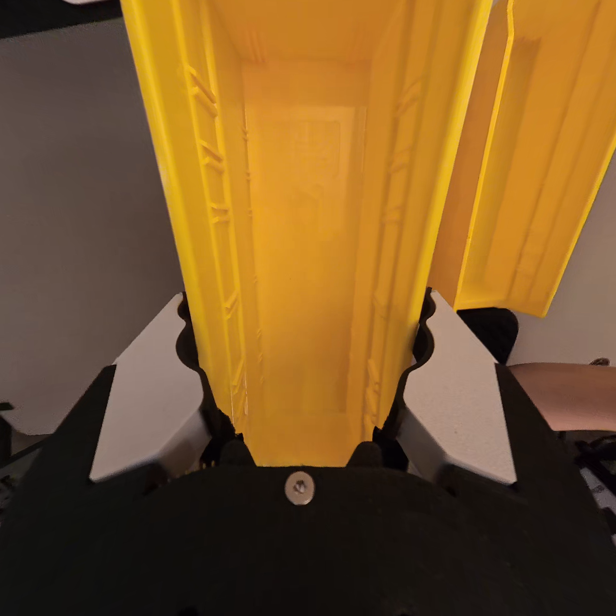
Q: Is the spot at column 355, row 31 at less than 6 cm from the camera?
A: No
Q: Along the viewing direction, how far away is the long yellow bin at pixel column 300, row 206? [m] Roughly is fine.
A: About 0.18 m
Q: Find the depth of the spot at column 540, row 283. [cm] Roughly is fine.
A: About 29 cm
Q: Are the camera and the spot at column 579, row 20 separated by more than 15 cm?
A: Yes
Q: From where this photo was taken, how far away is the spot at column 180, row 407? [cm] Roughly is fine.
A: About 7 cm
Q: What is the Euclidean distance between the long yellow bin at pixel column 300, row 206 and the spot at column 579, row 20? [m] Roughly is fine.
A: About 0.29 m
